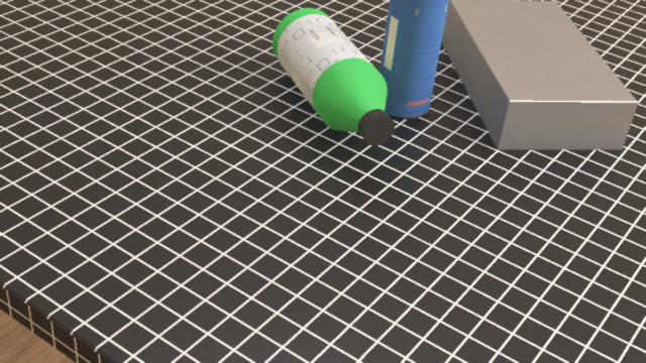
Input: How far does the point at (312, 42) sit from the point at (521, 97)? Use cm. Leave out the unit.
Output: 19.9
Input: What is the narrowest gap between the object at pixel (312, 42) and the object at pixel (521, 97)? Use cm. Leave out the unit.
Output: 10.2
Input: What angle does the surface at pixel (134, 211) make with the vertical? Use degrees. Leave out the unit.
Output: 90
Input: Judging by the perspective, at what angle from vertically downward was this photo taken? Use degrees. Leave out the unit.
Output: 55
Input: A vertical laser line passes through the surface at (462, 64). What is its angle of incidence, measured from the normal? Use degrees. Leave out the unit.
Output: 90
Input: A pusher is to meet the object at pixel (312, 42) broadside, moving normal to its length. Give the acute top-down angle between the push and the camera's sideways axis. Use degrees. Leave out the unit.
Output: 26
